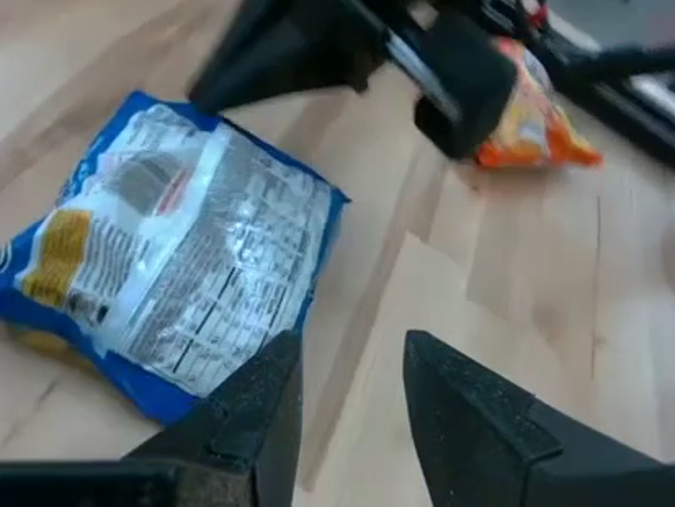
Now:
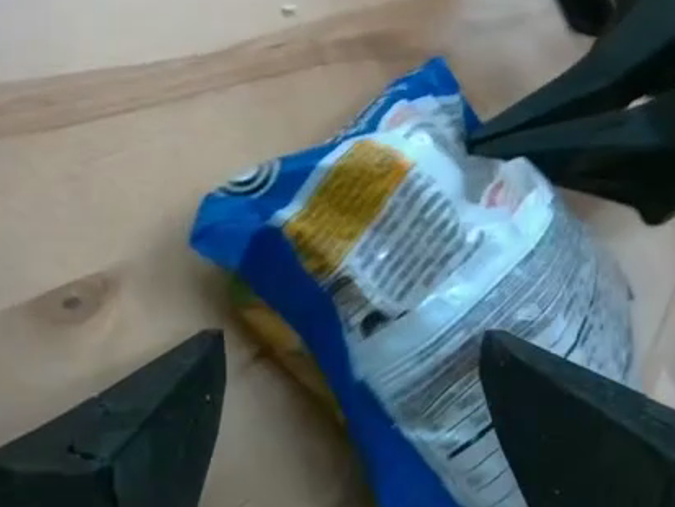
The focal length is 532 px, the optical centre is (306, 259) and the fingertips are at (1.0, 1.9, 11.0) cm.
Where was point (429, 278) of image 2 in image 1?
[125, 276]
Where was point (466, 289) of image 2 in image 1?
[146, 274]
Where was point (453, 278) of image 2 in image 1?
[138, 270]
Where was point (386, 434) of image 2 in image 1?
[137, 373]
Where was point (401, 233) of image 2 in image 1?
[102, 256]
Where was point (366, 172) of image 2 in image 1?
[65, 231]
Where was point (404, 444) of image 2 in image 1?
[149, 374]
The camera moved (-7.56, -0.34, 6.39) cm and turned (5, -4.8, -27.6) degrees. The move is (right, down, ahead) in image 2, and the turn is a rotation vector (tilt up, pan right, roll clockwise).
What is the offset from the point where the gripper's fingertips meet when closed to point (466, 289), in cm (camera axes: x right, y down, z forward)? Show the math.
In image 1: (146, 274)
Lens distortion: small
Without the rotation = (146, 274) rotated by (-5, 4.8, 27.6) degrees = (192, 254)
Shift in x = 192 - 466 = -274 px
Pixels from centre = 192 - 306 = -114 px
Depth = (focal length · move right - pixels from centre · move ahead) / shift = (532 · (-7.56) - (-114) · 6.39) / (-274) = (-4021.92 - (-728.46)) / (-274) = -3293.46 / (-274) = 12.0 cm
Right of the camera = (x - centre x) · depth / focal length = (466 - 306) · 12.0 / 532 = 3.6 cm
Down from the camera = (y - centre y) · depth / focal length = (289 - 259) · 12.0 / 532 = 0.7 cm
From the fingertips = (right, down, depth) - fingertips = (3.6, 0.7, 12.0) - (1.0, 1.9, 11.0) = (2.6, -1.2, 1.0) cm
Between the fingers? maybe
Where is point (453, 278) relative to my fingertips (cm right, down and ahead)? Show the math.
In image 1: (138, 270)
Lens distortion: small
Without the rotation = (138, 270) rotated by (-5, 4.8, 27.6) degrees = (187, 247)
Shift in x = 187 - 453 = -266 px
Pixels from centre = 187 - 306 = -119 px
Depth = (focal length · move right - pixels from centre · move ahead) / shift = (532 · (-7.56) - (-119) · 6.39) / (-266) = (-4021.92 - (-760.41)) / (-266) = -3261.51 / (-266) = 12.3 cm
Right of the camera = (x - centre x) · depth / focal length = (453 - 306) · 12.3 / 532 = 3.4 cm
Down from the camera = (y - centre y) · depth / focal length = (278 - 259) · 12.3 / 532 = 0.4 cm
From the fingertips = (right, down, depth) - fingertips = (3.4, 0.4, 12.3) - (1.0, 1.9, 11.0) = (2.4, -1.5, 1.3) cm
Between the fingers? no
